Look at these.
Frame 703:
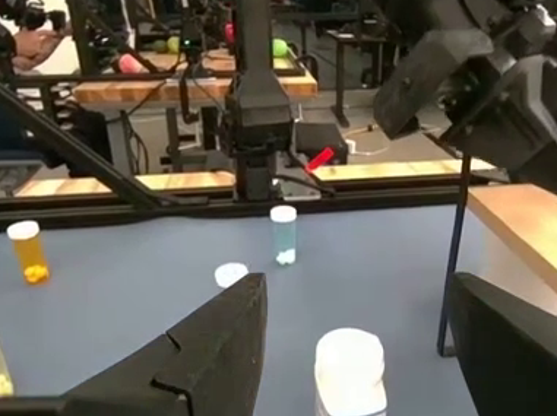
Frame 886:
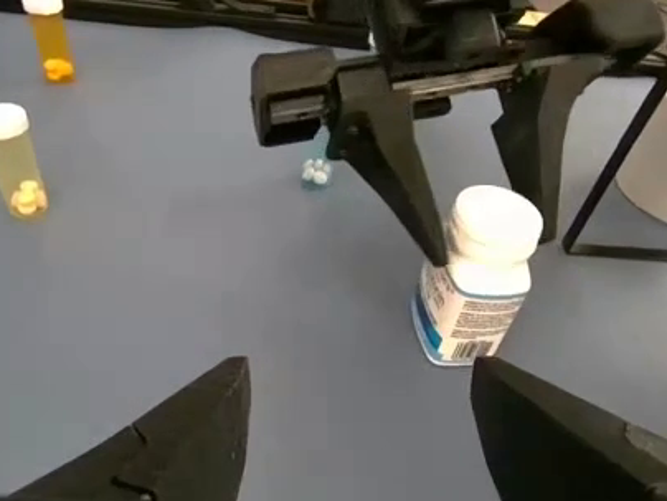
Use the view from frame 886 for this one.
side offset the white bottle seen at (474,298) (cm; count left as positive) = -5.6
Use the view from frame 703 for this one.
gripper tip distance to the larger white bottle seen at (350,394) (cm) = 17.5
